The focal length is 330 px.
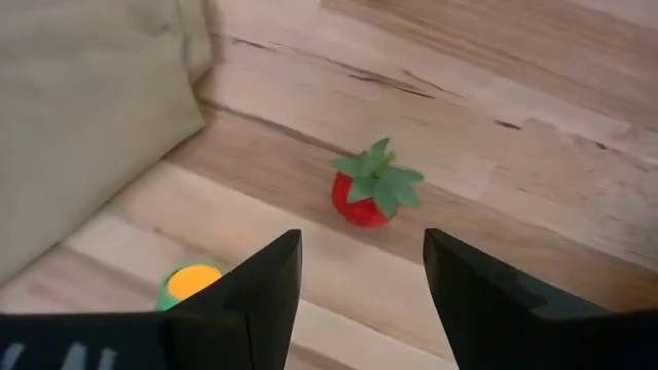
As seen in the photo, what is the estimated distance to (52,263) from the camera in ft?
0.753

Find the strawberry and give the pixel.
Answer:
(368, 188)

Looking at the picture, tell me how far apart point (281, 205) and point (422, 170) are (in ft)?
0.258

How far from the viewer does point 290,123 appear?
0.170 m

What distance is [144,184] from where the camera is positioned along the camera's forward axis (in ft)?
0.635

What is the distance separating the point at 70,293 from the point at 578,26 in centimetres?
34.2

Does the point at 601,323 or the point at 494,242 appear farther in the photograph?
the point at 494,242

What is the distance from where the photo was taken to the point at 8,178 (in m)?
0.202

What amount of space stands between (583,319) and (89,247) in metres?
0.263

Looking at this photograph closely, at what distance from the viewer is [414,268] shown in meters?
0.190

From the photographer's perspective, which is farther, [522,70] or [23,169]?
[23,169]

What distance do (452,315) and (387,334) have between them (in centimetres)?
14.0

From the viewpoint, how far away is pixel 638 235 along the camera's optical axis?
0.167 metres

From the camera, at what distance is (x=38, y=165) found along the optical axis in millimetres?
197

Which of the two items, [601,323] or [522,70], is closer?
[601,323]

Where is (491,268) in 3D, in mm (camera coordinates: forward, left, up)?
(75, -36, -19)

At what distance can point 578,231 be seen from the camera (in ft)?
0.560

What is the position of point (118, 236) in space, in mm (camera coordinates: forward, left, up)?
(211, 138, -33)
